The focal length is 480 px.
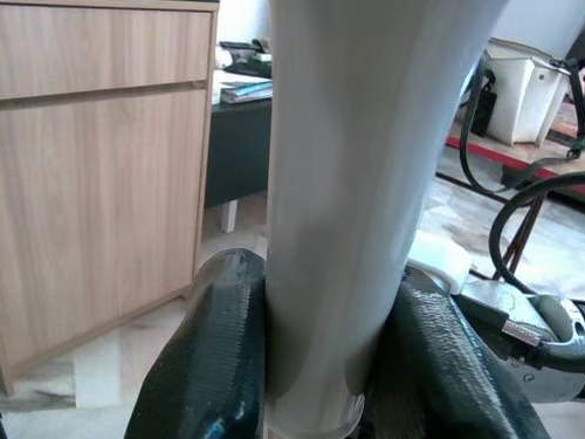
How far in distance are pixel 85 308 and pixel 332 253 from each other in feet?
3.98

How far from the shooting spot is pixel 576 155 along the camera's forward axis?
3.553 ft

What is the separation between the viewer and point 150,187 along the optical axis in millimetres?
1130

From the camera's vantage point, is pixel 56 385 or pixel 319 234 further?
pixel 56 385

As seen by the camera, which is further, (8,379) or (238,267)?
(8,379)

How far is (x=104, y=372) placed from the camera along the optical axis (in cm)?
115.1

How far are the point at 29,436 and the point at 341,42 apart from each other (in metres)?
1.18

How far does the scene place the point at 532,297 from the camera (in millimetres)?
294

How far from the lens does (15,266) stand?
37.48 inches

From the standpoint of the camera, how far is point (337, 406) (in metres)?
0.09

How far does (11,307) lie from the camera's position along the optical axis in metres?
0.97

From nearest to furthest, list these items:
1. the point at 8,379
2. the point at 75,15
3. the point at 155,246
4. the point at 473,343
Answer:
the point at 473,343 < the point at 75,15 < the point at 8,379 < the point at 155,246

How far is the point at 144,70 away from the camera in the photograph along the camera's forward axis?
3.256 ft

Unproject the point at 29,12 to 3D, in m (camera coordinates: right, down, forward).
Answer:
(-0.445, -0.350, 0.790)

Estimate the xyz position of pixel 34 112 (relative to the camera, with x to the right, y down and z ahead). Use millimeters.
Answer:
(-488, -200, 875)

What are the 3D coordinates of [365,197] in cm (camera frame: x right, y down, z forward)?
(1.0, -0.3, 6.2)

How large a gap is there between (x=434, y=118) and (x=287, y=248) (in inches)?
1.07

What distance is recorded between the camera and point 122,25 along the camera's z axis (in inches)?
36.07

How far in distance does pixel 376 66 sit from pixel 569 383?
0.29m

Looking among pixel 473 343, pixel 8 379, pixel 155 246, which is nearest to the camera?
pixel 473 343

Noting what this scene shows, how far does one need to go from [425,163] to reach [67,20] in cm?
94.8

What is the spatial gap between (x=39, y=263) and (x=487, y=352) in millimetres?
1099

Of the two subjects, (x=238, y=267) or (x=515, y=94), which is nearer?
(x=238, y=267)
